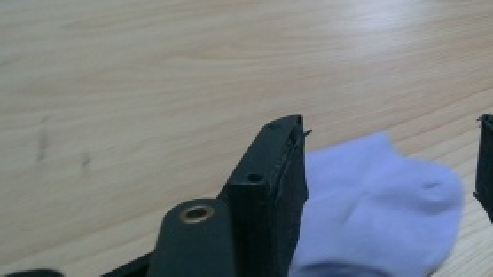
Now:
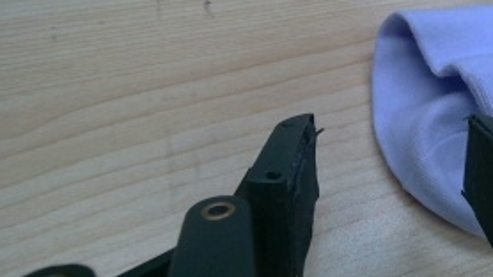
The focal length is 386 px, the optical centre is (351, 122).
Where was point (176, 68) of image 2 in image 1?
[50, 232]
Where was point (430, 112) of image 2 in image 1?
hidden
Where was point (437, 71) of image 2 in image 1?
hidden
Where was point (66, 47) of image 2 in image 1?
out of view
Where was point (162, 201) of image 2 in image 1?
out of view
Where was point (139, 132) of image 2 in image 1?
out of view
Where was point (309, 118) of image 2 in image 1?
on the gripper
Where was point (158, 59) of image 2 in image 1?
[34, 224]
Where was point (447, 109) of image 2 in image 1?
hidden
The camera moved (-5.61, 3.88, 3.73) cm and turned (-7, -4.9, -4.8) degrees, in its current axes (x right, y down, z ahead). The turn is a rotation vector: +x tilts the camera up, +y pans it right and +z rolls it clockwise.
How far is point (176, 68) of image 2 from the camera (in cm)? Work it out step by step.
In image 1: (50, 232)
Lens distortion: small
Without the rotation = (50, 232) rotated by (7, 4.9, 4.8) degrees = (100, 156)
Disparity in y = 156 - 68 = 88 px
Pixels from centre = 156 - 122 = 34 px
Depth = (focal length * move down - pixels from centre * move ahead) / disparity = (386 * 3.88 - 34 * 3.73) / 88 = (1497.68 - 126.82) / 88 = 1370.86 / 88 = 15.6 cm
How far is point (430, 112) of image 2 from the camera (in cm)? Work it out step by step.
In image 1: hidden, so can't triangulate
Depth by eye ~ 13.4 cm
